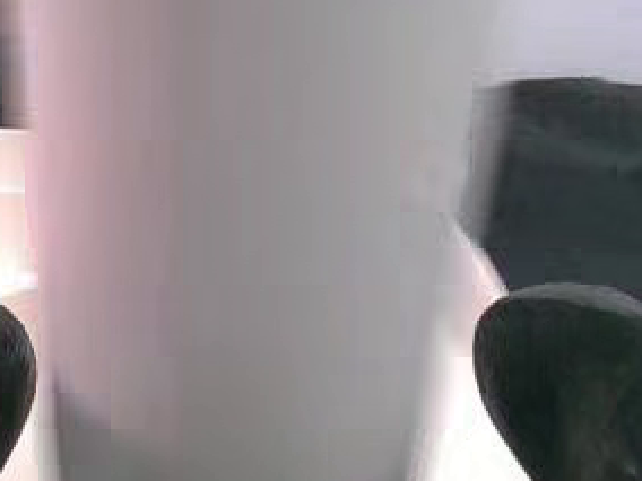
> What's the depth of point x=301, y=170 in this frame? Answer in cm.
6.8 centimetres or so.
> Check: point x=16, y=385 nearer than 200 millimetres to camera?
yes
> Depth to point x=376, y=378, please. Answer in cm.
Close to 8.0 centimetres.
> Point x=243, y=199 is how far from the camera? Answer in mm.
Around 68 millimetres.
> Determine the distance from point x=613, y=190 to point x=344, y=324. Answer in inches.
14.1 inches or so.
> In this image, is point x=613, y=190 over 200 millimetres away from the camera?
yes
